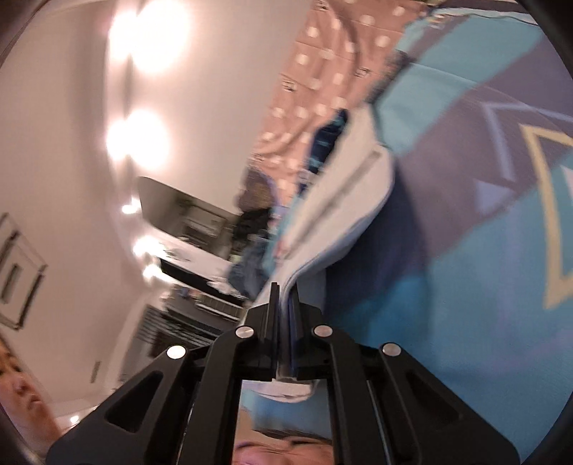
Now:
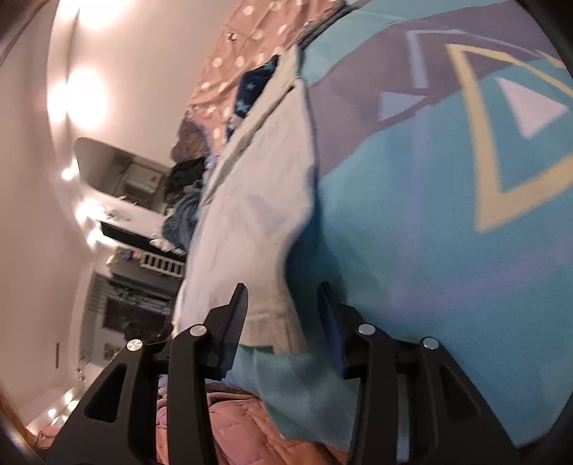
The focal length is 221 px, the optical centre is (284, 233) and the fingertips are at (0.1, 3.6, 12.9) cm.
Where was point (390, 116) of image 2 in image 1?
[485, 207]
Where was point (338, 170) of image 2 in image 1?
[446, 260]
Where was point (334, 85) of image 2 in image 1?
[426, 161]
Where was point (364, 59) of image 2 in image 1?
[451, 136]
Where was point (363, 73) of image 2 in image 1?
[454, 153]
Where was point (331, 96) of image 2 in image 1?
[427, 173]
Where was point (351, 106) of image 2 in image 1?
[449, 190]
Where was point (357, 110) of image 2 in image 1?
[455, 196]
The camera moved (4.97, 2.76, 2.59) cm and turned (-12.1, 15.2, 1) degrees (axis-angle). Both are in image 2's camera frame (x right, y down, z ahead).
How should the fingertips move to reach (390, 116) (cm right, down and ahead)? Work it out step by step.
Match in image 1: (485, 207)
Lens distortion: too large to triangulate
Estimated depth ≈ 11.5 cm
Right of the camera ≈ 6.8 cm
Down from the camera ≈ -7.5 cm
From the fingertips = (right, down, depth) - fingertips = (6.8, -7.5, 11.5) - (0.1, 3.6, 12.9) = (6.7, -11.1, -1.4) cm
Would the fingertips close on that exact spot? no
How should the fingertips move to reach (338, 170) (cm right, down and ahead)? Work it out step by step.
Match in image 1: (446, 260)
Lens distortion: too large to triangulate
Estimated depth ≈ 14.5 cm
Right of the camera ≈ 3.8 cm
Down from the camera ≈ -4.3 cm
From the fingertips = (right, down, depth) - fingertips = (3.8, -4.3, 14.5) - (0.1, 3.6, 12.9) = (3.7, -7.9, 1.6) cm
Would the fingertips close on that exact spot? no
